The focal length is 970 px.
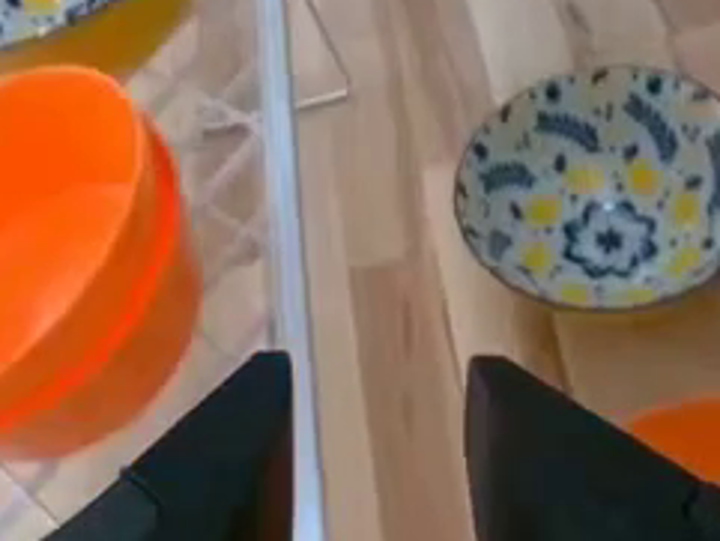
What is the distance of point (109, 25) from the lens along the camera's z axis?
1.039 ft

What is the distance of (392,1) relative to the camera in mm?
588

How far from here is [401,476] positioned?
0.415m

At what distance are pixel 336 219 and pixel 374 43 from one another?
130 millimetres

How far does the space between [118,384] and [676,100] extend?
0.931 ft

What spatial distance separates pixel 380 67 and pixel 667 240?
208mm

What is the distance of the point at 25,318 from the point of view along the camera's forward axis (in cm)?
30.1

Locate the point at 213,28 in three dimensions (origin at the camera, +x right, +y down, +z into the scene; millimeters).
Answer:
(-59, -97, 382)

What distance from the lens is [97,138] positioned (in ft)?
0.984

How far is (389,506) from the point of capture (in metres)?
0.409

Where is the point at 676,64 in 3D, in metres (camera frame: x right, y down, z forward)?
(0.161, -0.106, 0.500)

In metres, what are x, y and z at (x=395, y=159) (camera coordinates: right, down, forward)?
(0.018, -0.059, 0.515)

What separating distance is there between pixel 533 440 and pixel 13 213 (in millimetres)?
270

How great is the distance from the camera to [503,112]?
435 mm

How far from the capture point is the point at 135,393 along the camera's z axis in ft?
0.850

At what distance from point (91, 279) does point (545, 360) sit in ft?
0.803

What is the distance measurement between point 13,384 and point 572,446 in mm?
181

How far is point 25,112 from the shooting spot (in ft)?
0.998
